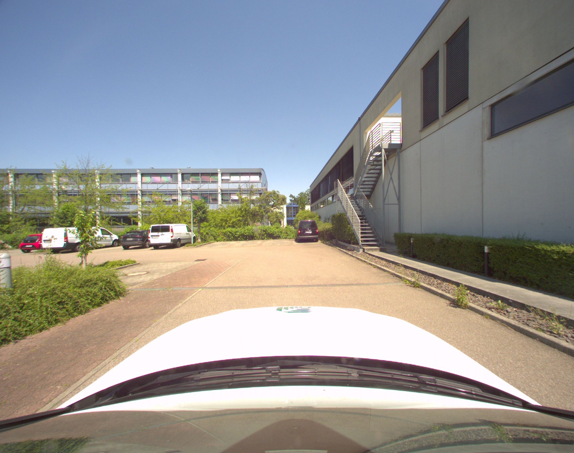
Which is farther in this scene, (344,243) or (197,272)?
(344,243)

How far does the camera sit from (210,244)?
19415 mm

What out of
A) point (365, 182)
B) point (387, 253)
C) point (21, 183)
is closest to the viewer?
point (387, 253)

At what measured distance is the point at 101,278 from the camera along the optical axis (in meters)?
4.62

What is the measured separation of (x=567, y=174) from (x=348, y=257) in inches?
264

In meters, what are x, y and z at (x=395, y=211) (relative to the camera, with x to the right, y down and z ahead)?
(5.60, -0.72, 11.52)

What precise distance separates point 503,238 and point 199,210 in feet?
60.9

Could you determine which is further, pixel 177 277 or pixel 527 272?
pixel 177 277

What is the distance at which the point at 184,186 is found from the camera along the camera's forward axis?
1286 inches

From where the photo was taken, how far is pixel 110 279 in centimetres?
487

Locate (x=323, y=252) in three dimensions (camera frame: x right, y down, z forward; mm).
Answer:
(1793, 1471, 11719)

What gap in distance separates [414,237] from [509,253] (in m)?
3.27

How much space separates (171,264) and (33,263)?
9.02m

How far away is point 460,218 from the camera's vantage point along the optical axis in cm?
729

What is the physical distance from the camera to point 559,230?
4692 millimetres

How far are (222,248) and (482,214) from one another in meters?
14.0

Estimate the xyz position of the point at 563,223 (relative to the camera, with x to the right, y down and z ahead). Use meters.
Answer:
(5.88, -0.04, 4.63)

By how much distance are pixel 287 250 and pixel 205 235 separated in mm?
11725

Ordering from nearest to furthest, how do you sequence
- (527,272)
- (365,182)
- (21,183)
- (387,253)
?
(527,272) → (387,253) → (365,182) → (21,183)

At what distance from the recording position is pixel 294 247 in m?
14.6

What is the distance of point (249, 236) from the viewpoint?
849 inches

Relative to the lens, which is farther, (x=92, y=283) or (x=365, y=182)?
(x=365, y=182)

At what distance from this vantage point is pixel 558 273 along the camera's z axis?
148 inches
